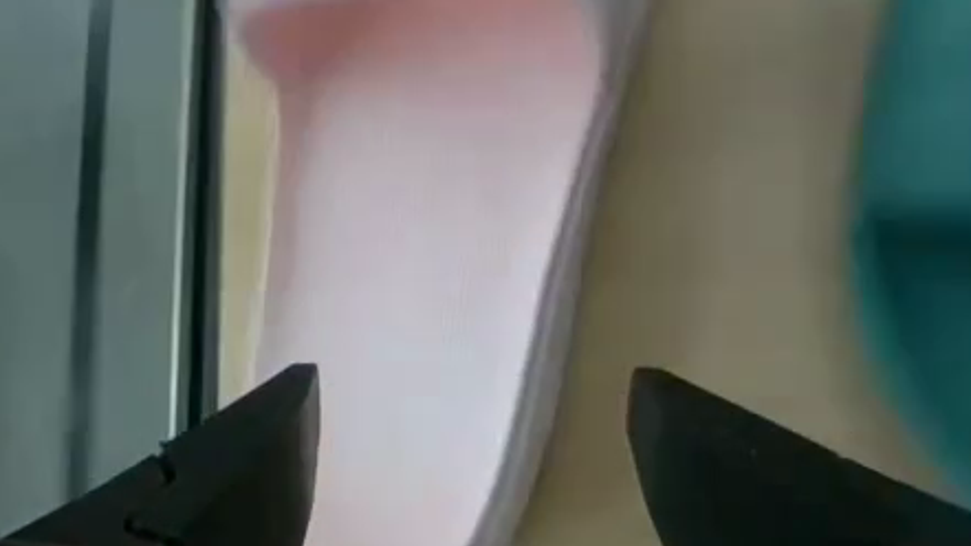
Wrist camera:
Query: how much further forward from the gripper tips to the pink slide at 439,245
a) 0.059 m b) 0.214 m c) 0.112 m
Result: c
